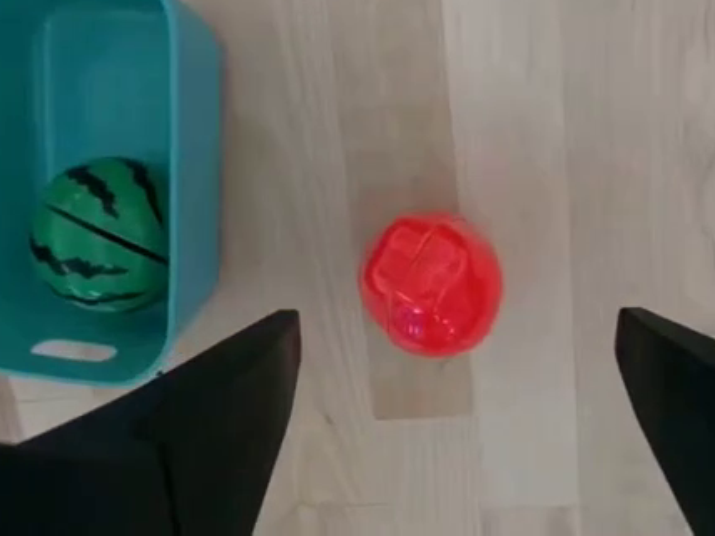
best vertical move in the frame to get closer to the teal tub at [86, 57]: up
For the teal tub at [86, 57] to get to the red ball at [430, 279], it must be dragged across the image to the right.
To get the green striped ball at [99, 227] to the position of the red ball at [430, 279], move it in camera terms 117 mm right, 18 mm down and 3 mm back.
